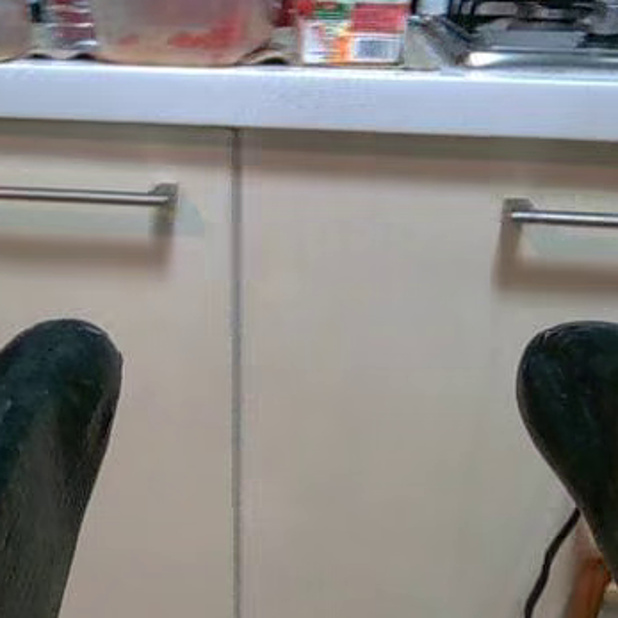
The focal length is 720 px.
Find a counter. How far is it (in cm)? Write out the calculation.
Pixel: (403, 91)
Endpoints: (300, 128), (302, 68)
Size in the image = √((302 − 300)² + (128 − 68)²) = 60 px
Actual size ≈ 4.0 cm
Depth = focal length × actual size ÷ size in the image = 720 × 4.0 ÷ 60 = 48.0 cm
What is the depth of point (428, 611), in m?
0.666
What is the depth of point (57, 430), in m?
0.079
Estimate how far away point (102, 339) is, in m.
0.098
